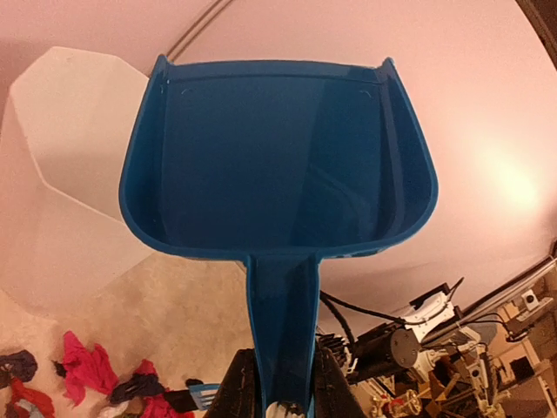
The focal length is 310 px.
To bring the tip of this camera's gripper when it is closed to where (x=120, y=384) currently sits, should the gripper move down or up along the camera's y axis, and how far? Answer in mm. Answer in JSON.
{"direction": "down", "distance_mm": 195}

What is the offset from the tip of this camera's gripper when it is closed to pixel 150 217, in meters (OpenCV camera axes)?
(-0.050, -0.048, 0.015)

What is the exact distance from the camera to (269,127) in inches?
5.19

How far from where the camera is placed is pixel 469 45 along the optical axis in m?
0.507

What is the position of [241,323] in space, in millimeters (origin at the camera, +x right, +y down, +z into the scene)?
(-82, 245, 630)

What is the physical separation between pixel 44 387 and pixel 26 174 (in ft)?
0.974

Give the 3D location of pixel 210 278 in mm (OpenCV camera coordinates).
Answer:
(-148, 147, 639)

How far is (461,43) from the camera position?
0.511 meters

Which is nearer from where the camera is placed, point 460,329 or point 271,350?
point 271,350

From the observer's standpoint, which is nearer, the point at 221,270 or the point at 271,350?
the point at 271,350

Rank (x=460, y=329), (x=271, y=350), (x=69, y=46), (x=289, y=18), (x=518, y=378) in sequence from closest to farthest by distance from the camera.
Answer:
(x=271, y=350)
(x=69, y=46)
(x=289, y=18)
(x=460, y=329)
(x=518, y=378)

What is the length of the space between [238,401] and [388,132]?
12.2 centimetres

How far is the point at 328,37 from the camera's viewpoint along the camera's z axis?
0.583 meters

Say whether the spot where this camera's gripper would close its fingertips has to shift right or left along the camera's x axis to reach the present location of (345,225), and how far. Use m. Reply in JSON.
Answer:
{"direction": "right", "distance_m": 0.024}

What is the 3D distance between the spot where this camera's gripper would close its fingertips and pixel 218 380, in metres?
0.484

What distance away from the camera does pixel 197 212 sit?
0.118 metres

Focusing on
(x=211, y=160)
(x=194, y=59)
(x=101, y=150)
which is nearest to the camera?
(x=211, y=160)

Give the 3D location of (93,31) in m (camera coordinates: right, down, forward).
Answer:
(-0.311, -0.297, 0.389)

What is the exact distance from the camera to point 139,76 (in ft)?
0.987

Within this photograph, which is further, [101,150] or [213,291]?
[213,291]

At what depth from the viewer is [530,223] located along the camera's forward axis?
603mm

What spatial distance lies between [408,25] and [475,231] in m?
0.505

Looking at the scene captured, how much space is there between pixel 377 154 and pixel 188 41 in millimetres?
693

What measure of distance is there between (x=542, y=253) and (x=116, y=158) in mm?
982

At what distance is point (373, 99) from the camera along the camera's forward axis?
140 mm

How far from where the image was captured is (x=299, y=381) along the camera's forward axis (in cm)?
7.8

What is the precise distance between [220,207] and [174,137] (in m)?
0.041
